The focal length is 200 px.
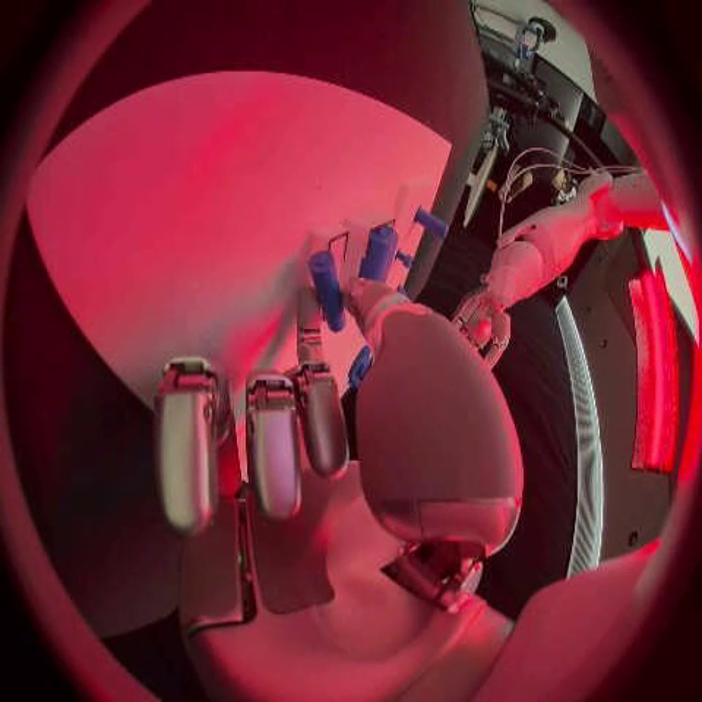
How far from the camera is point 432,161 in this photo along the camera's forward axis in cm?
18.7

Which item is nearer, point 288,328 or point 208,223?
point 208,223

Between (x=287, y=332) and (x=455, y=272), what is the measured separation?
66.61 inches

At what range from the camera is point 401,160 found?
0.453 ft

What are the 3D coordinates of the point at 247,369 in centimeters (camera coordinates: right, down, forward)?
(-6.5, 1.0, 12.0)

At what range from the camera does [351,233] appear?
0.386 ft

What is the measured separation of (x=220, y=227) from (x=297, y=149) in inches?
1.79

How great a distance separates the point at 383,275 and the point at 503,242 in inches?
14.69

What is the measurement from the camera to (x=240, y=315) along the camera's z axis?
9.5 cm

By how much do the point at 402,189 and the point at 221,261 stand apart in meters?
0.177

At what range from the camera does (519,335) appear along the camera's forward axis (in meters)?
1.288

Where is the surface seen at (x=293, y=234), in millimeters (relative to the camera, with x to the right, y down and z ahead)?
(-29, -51, 98)

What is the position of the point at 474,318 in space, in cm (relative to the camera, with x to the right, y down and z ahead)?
(26.1, -5.2, 34.7)

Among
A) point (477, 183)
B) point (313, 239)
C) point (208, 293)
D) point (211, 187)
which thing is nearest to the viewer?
point (211, 187)

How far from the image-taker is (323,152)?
0.272ft

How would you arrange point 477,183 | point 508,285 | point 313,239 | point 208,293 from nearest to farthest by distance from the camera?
point 208,293 → point 313,239 → point 508,285 → point 477,183

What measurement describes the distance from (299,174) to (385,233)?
0.074m

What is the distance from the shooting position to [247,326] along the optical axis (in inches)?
4.07

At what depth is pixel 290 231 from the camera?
0.095 metres

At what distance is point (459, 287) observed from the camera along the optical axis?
1.364m

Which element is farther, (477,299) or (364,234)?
(477,299)

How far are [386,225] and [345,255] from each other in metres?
0.041

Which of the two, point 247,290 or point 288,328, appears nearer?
point 247,290
